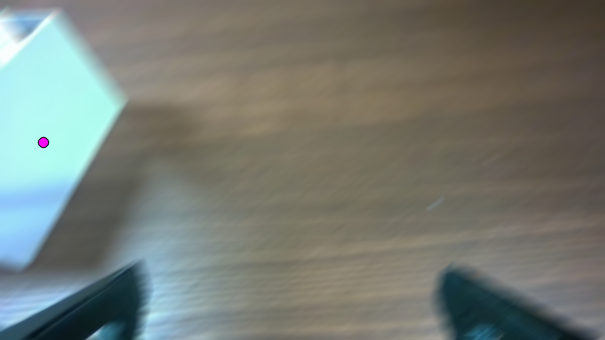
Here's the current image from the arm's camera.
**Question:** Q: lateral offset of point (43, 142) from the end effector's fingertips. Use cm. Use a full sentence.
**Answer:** The off-center distance of point (43, 142) from the gripper centerline is 20.9 centimeters left.

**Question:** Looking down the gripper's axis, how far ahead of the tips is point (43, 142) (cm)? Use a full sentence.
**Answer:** Only counting the approach direction, point (43, 142) is forward of the fingertip plane by 15.9 centimeters.

